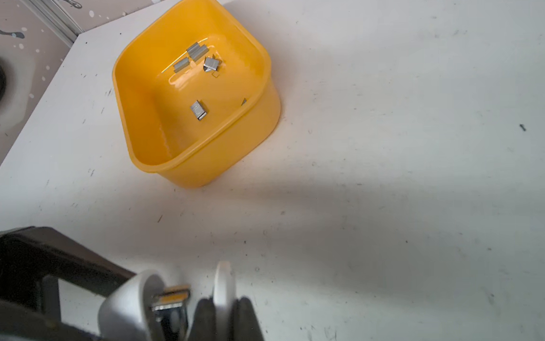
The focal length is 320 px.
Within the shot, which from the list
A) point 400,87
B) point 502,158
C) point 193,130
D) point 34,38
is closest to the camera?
point 502,158

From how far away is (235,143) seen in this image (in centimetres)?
30.0

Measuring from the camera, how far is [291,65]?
36.5 centimetres

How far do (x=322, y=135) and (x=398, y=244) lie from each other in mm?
107

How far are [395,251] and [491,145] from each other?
9.9cm

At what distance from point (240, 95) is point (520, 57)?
248 millimetres

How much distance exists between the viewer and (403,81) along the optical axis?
0.996 ft

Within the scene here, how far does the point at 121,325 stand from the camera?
8.9 centimetres

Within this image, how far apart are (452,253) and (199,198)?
0.214m

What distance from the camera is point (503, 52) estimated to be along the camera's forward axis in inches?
11.10

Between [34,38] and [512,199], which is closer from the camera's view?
[512,199]

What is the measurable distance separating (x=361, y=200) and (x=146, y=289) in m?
0.204

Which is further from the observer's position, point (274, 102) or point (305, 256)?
point (274, 102)

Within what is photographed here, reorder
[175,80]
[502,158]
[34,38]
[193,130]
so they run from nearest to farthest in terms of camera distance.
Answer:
1. [502,158]
2. [193,130]
3. [175,80]
4. [34,38]

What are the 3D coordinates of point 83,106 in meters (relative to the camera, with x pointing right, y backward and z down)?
(-0.332, -0.511, -0.104)

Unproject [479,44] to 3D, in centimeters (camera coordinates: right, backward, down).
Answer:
(17.3, -29.3, -10.3)

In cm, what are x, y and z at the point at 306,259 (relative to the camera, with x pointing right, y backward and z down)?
(2.4, -26.4, 6.3)

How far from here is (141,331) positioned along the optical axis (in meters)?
0.088

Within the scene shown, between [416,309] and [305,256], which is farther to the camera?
[305,256]

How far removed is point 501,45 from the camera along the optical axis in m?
0.286

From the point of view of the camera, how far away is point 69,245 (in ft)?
0.414

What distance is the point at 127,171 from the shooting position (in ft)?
1.277

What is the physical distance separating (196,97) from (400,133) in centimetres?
24.0
